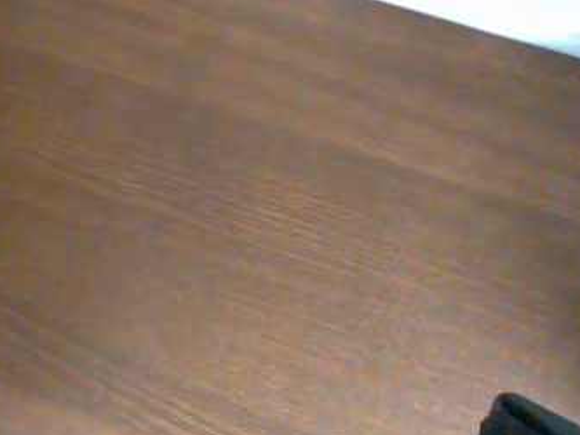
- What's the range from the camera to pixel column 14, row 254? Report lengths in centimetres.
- It's about 43.9 cm away.
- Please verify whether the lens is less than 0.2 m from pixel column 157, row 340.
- nope
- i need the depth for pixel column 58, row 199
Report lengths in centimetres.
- It's 45.5 cm away.
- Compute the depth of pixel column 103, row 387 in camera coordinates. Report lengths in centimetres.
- Looks like 42.4 cm.
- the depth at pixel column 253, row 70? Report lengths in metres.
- It's roughly 0.506 m from the lens.
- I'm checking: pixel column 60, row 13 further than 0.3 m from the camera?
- yep
